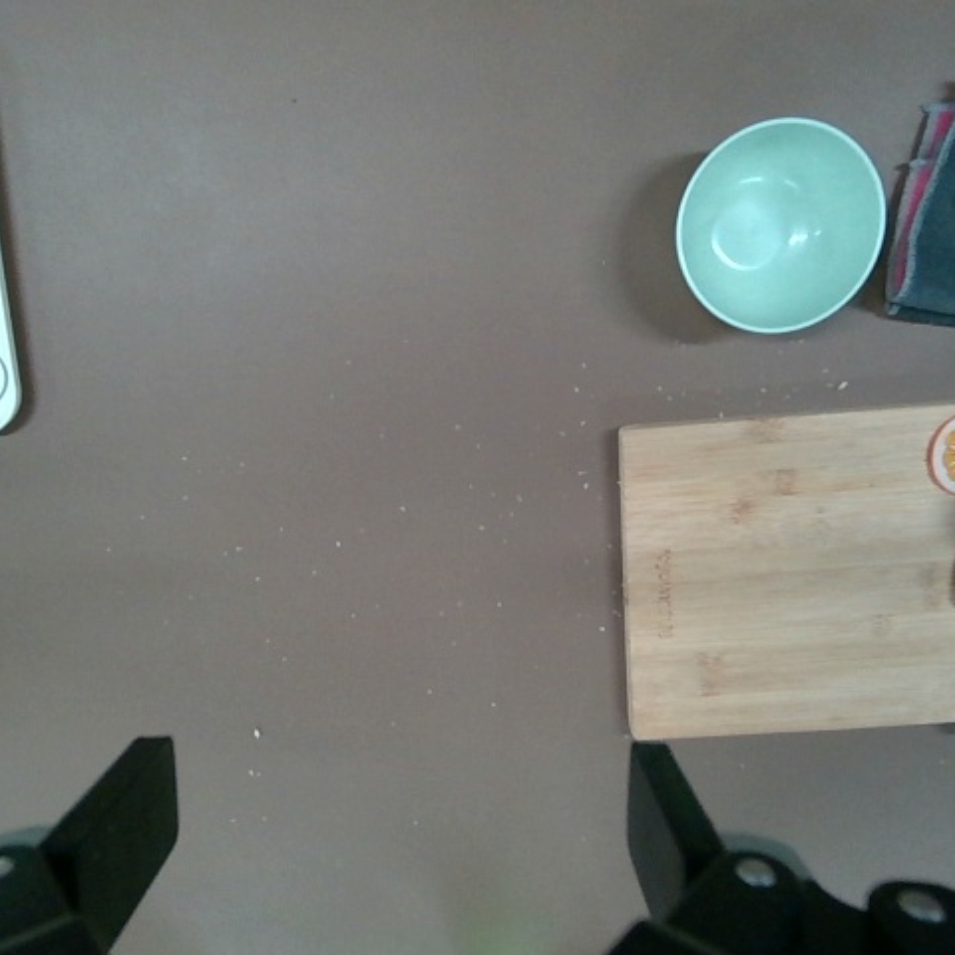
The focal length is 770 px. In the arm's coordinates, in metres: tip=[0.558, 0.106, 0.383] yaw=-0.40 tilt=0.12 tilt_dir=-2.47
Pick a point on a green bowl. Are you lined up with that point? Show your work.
Green bowl: pixel (780, 219)
Going straight down, the gripper lands at: (471, 443)
Gap right in the picture ≈ 0.195 m
Gap up in the picture ≈ 0.145 m
Picture right, in the arm's axes = (cos(yaw), sin(yaw)) = (cos(-0.40), sin(-0.40)) = (0.921, -0.389)
Picture up, in the arm's axes = (-sin(yaw), cos(yaw)) = (0.389, 0.921)
Move = gap right * picture right + gap up * picture up = 0.195 * (0.921, -0.389) + 0.145 * (0.389, 0.921) = (0.236, 0.058) m
Target = tip + move = (0.558, 0.106) + (0.236, 0.058) = (0.794, 0.164) m
Length of the move = sqrt(0.236^2 + 0.058^2) = 0.243 m
Lined up (within 0.02 m)? 0.243 >= 0.02, so no
